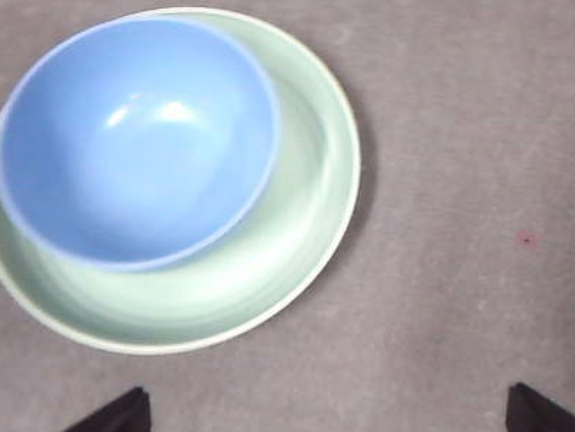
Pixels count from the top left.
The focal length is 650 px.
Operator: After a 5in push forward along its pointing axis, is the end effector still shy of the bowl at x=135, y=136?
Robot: Yes.
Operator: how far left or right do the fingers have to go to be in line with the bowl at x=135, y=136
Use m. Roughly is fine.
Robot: Around 0.11m to the left.
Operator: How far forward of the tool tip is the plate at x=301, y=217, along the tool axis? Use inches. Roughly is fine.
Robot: It's 9in.
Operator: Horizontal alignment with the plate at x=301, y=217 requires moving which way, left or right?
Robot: That's left.
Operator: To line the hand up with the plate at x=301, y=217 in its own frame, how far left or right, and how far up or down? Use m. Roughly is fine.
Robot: It's 0.01m to the left and 0.04m down in the gripper's frame.
